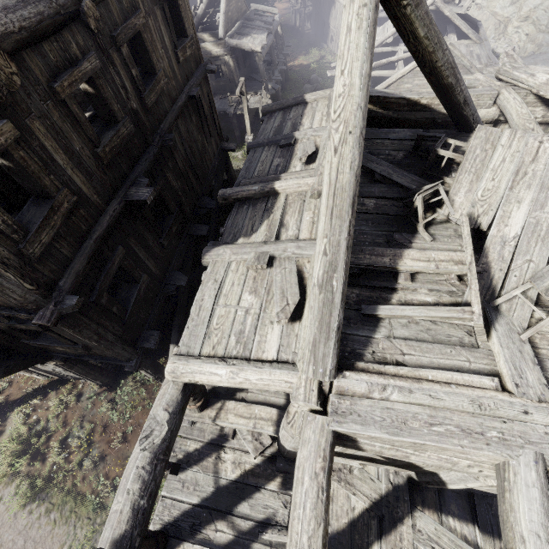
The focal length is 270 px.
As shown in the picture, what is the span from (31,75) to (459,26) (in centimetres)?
3087

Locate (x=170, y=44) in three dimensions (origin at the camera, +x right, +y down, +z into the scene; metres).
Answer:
(-2.79, -6.16, 7.34)

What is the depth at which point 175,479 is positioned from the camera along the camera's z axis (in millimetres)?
5684

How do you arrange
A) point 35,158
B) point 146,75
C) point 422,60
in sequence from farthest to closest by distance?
point 146,75 > point 422,60 > point 35,158

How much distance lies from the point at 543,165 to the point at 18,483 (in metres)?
14.3

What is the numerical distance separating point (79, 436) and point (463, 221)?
11502 mm

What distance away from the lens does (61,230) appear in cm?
474

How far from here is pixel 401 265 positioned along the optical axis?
431 centimetres

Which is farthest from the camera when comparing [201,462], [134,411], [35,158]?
[134,411]

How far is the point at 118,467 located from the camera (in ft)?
26.2

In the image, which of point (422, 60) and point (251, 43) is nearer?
point (422, 60)

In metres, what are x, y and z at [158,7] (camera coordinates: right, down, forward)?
(-2.85, -6.55, 6.73)

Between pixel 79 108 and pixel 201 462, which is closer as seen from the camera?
pixel 79 108

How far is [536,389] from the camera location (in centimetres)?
324

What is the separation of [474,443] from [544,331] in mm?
2050

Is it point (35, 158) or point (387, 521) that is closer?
point (35, 158)

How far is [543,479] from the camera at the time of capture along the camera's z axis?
2793 mm

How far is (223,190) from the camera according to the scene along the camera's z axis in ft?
21.5

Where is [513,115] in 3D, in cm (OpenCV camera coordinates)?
(603, -401, 693)

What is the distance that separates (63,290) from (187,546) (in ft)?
16.6

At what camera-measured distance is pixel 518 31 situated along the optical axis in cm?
2955

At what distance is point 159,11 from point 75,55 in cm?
338

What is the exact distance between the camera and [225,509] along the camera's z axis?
5.28 metres
